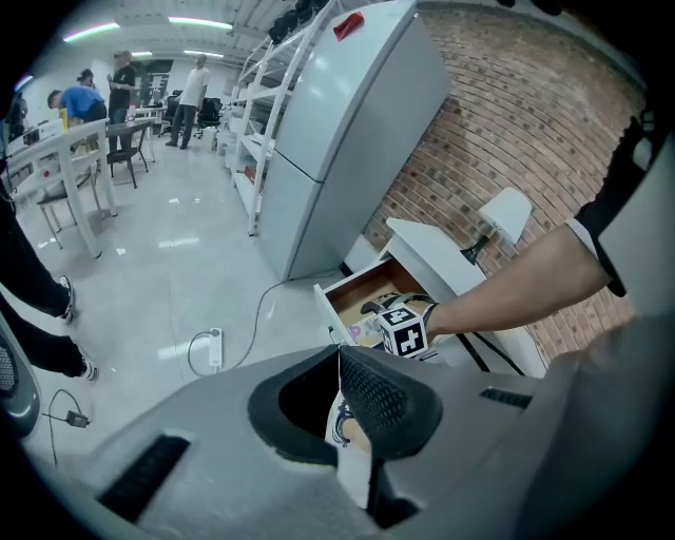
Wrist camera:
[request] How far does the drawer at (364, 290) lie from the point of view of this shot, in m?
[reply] about 0.557 m
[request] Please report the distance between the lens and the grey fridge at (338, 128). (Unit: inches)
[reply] about 18.0 in
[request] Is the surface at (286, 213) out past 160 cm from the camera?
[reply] no
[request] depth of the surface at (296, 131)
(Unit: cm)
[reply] about 60.6 cm
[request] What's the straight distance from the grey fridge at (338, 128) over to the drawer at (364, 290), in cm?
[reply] about 59.0 cm
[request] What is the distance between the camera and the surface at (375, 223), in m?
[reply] about 1.098 m
